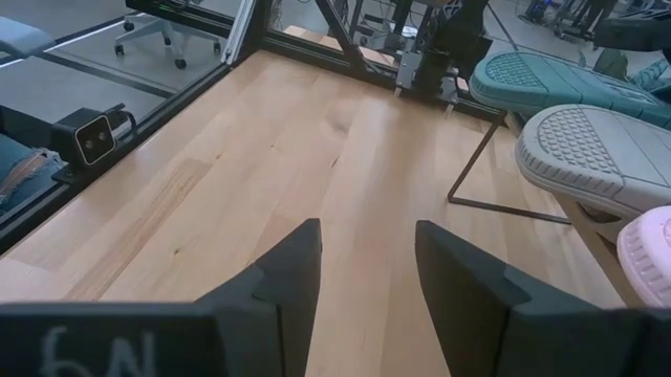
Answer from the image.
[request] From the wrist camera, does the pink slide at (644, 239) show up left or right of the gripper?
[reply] Right
